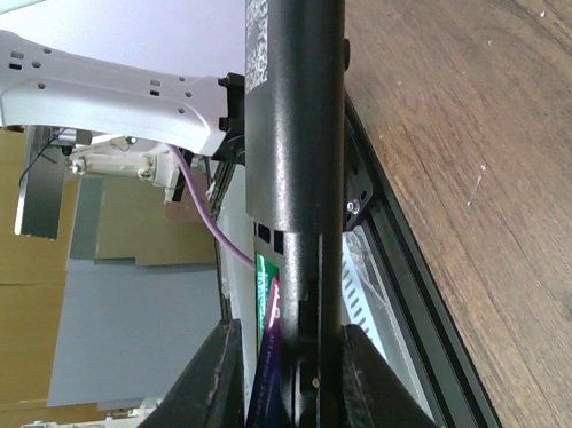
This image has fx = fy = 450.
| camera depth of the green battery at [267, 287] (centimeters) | 8.9 |
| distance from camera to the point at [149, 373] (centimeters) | 324.2 |
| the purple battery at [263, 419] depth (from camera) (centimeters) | 8.3 |
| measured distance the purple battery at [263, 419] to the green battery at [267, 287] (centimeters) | 2.4 |
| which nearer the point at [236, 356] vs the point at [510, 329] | point at [236, 356] |
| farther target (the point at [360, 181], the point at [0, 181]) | point at [0, 181] |
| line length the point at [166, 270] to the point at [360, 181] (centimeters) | 339.2 |
